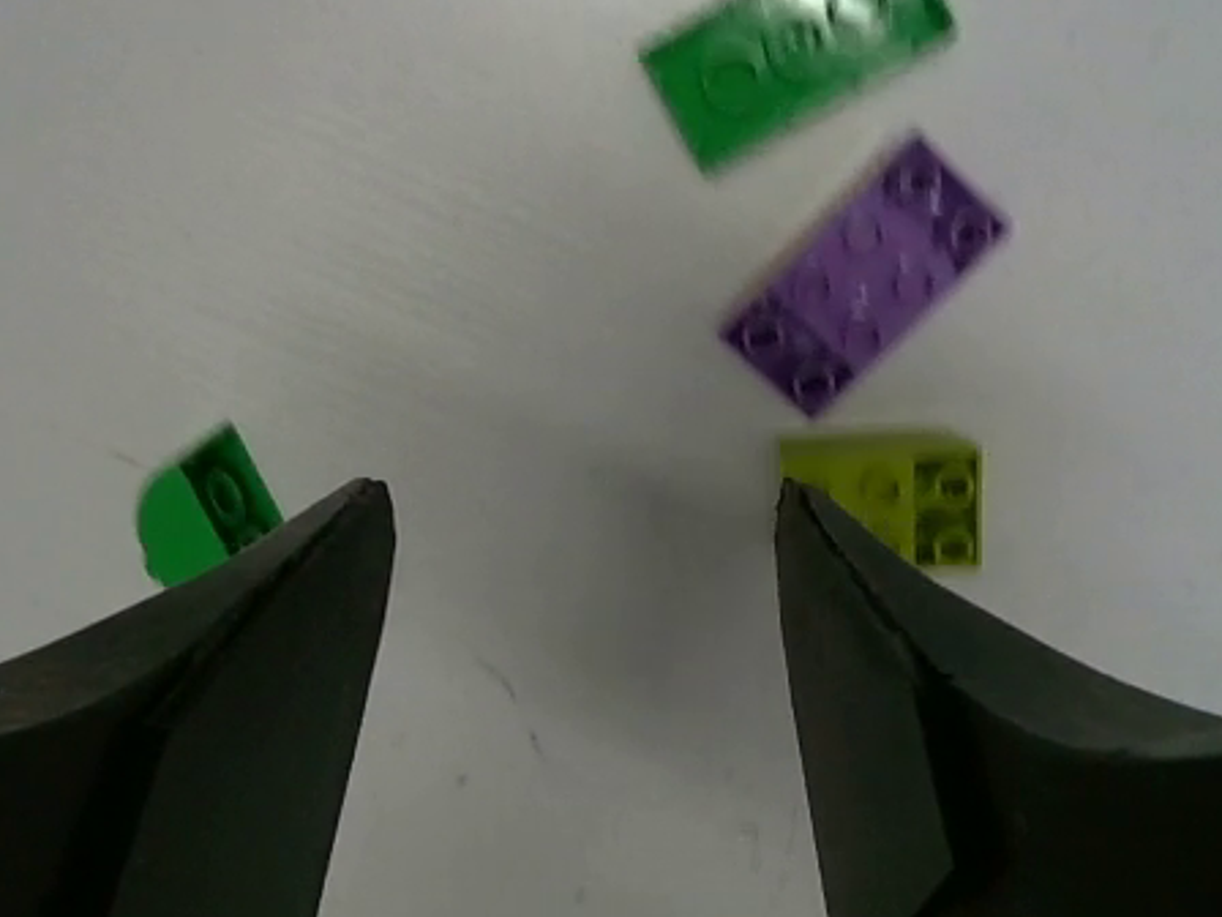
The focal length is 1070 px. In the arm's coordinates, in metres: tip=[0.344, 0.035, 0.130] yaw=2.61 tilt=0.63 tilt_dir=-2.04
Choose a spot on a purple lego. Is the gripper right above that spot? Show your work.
Purple lego: pixel (879, 266)
Where the gripper would land: (629, 329)
Error right in the image ≈ 0.057 m
Error up in the image ≈ 0.020 m
Image right, in the arm's axes = (cos(yaw), sin(yaw)) = (cos(2.61), sin(2.61)) = (-0.862, 0.507)
Image up, in the arm's axes = (-sin(yaw), cos(yaw)) = (-0.507, -0.862)
Move = error right × image right + error up × image up = 0.057 × (-0.862, 0.507) + 0.020 × (-0.507, -0.862) = (-0.059, 0.012) m
Target = tip + move = (0.344, 0.035) + (-0.059, 0.012) = (0.285, 0.047) m
Distance to move = √((-0.059)² + 0.012²) = 0.060 m
Lined up (within 0.02 m)? 0.060 ≥ 0.02, so no
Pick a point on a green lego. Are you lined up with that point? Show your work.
Green lego: pixel (849, 6)
Where the gripper would land: (629, 329)
Error right in the image ≈ 0.050 m
Error up in the image ≈ 0.076 m
Image right, in the arm's axes = (cos(yaw), sin(yaw)) = (cos(2.61), sin(2.61)) = (-0.862, 0.507)
Image up, in the arm's axes = (-sin(yaw), cos(yaw)) = (-0.507, -0.862)
Move = error right × image right + error up × image up = 0.050 × (-0.862, 0.507) + 0.076 × (-0.507, -0.862) = (-0.082, -0.040) m
Target = tip + move = (0.344, 0.035) + (-0.082, -0.040) = (0.262, -0.005) m
Distance to move = √((-0.082)² + (-0.040)²) = 0.091 m
Lined up (within 0.02 m)? 0.091 ≥ 0.02, so no
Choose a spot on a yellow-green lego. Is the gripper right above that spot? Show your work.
Yellow-green lego: pixel (909, 484)
Where the gripper would land: (629, 329)
Error right in the image ≈ 0.068 m
Error up in the image ≈ -0.032 m
Image right, in the arm's axes = (cos(yaw), sin(yaw)) = (cos(2.61), sin(2.61)) = (-0.862, 0.507)
Image up, in the arm's axes = (-sin(yaw), cos(yaw)) = (-0.507, -0.862)
Move = error right × image right + error up × image up = 0.068 × (-0.862, 0.507) + (-0.032) × (-0.507, -0.862) = (-0.042, 0.062) m
Target = tip + move = (0.344, 0.035) + (-0.042, 0.062) = (0.302, 0.097) m
Distance to move = √((-0.042)² + 0.062²) = 0.075 m
Lined up (within 0.02 m)? 0.075 ≥ 0.02, so no
